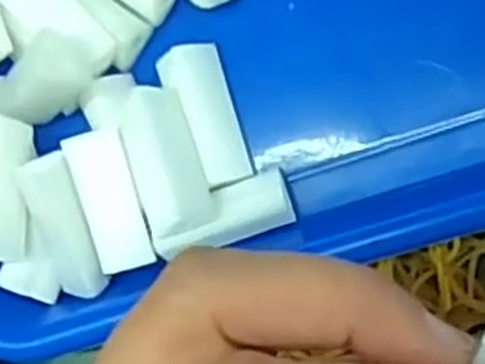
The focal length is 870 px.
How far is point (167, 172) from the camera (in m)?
0.271
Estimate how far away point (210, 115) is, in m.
0.281
